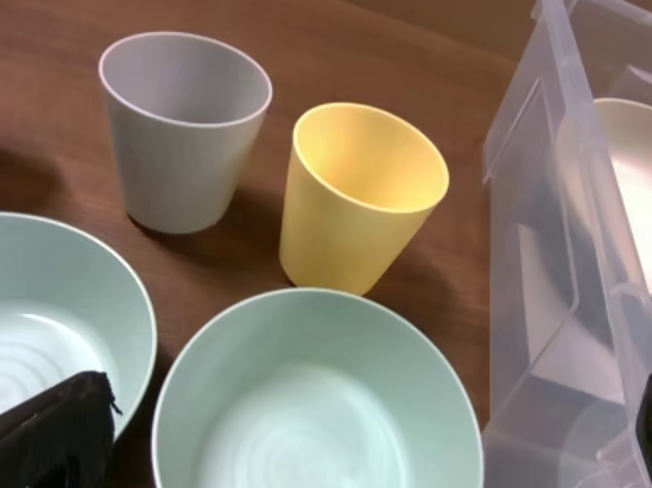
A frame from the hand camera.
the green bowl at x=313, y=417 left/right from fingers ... Left by 2.9 cm
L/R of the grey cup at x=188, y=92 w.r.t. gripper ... Left
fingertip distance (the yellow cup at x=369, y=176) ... 21.2 cm
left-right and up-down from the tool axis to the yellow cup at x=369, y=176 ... Left by 0.6 cm, down by 4.6 cm
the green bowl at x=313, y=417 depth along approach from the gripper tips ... 10.5 cm
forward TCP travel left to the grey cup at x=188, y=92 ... 22.0 cm
